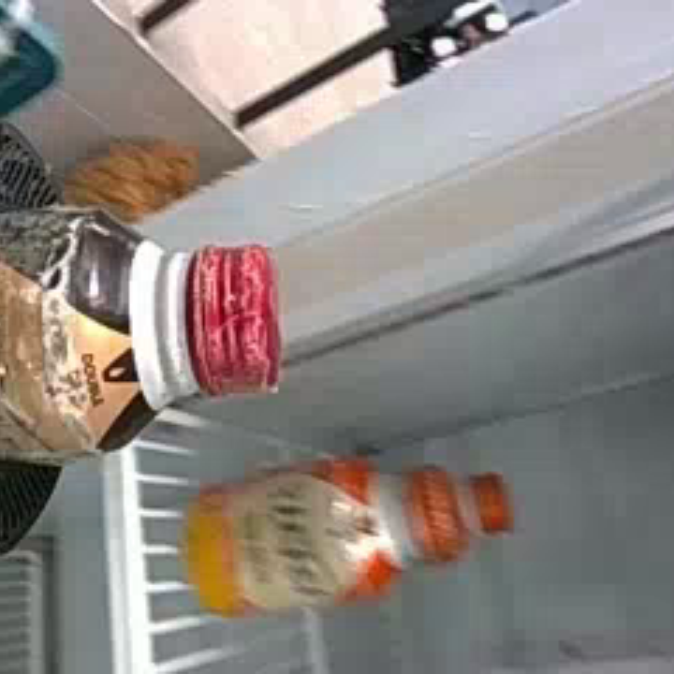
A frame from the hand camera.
1. At a 0.03 m opening, is the red cap at pixel (x=231, y=307) too wide for the gripper fingers?
No
2. Imagine someone sliding the red cap at pixel (x=231, y=307) over to the red-capped bottle at pixel (x=4, y=338). Right or left, in the image?
Left
